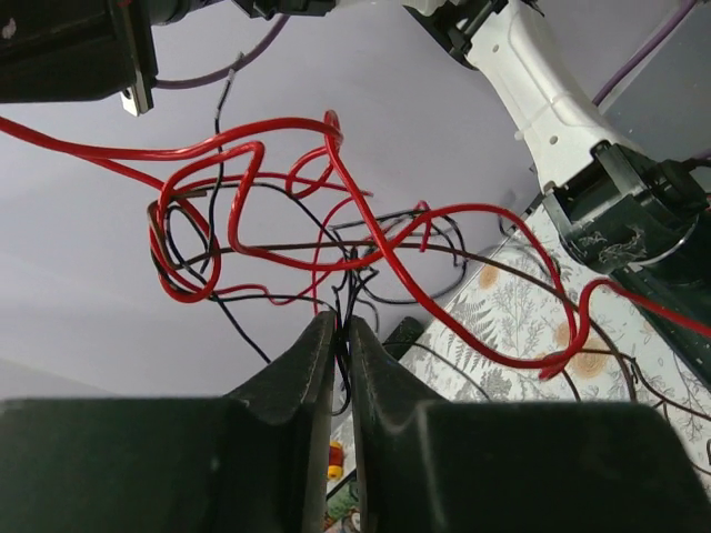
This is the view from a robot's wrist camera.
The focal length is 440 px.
By how much does the camera's distance to the spot at (138, 320) exceed its distance to the spot at (589, 386), in cm? Use a full sentence.
=> The range offset of the spot at (138, 320) beyond the spot at (589, 386) is 32.9 centimetres.
How far from the camera would you say the spot at (488, 154) is, in cm? Use a full sentence.
=> The spot at (488, 154) has a depth from the camera of 60.2 centimetres.
Tell me if the spot at (112, 385) is nearer to the camera than 34 centimetres. Write 1 for yes and 0 for no.
=> 0
How far does the spot at (201, 138) lie from the point of view of this shot, in cm? Tell me briefly.
=> The spot at (201, 138) sits 56.8 centimetres from the camera.
Find the depth of the spot at (307, 62). Report lengths in cm. Use a full sentence.
=> Looking through the camera, the spot at (307, 62) is about 52.5 centimetres away.
What's the distance to the spot at (351, 74) from the camera position, in cm? Tell me briefly.
=> The depth at the spot at (351, 74) is 53.6 centimetres.
